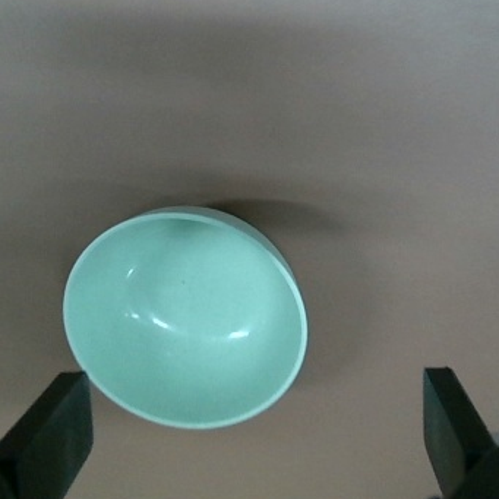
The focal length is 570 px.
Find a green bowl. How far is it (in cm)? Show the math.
Position in the image: (186, 329)
Edge pixels: (65, 318), (305, 318)
Size in pixels = 305 − 65 = 240 px
Actual size ≈ 14.0 cm
Depth = focal length × actual size ÷ size in pixels = 570 × 14.0 ÷ 240 = 33.2 cm
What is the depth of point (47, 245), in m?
0.360
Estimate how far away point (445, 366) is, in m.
0.368
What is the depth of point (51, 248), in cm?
36.0
